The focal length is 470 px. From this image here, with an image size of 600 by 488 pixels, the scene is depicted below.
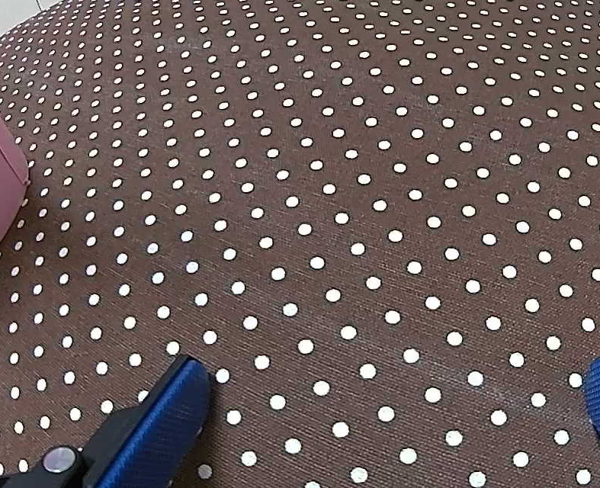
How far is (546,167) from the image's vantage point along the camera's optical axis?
131 millimetres

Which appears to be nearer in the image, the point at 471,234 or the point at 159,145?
the point at 471,234

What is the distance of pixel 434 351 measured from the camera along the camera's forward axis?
10.6 cm

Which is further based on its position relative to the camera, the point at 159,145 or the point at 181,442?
the point at 159,145

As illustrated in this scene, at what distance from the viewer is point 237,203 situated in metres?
0.141

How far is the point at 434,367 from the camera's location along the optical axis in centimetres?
10.4

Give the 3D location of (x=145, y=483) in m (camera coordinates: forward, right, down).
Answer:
(0.074, -0.030, 0.043)

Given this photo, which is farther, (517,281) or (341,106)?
(341,106)

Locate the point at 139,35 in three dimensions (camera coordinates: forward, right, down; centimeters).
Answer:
(21.8, -8.8, -10.6)

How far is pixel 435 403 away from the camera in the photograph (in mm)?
99

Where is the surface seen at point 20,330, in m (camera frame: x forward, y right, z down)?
(0.131, -0.092, 0.028)

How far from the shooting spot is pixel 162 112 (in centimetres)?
17.5

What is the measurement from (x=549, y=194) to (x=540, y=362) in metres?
0.054

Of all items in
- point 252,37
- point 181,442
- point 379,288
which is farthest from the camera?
point 252,37

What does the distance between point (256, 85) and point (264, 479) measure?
140mm

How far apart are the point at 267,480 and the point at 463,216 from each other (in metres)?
0.087

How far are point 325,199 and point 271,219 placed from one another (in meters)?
0.017

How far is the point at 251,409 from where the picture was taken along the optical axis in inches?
4.13

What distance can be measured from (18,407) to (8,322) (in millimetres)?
33

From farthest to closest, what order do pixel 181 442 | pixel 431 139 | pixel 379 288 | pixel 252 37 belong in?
pixel 252 37
pixel 431 139
pixel 379 288
pixel 181 442

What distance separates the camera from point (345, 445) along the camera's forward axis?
0.319ft

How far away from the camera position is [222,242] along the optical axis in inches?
5.26

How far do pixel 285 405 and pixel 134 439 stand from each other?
0.040m
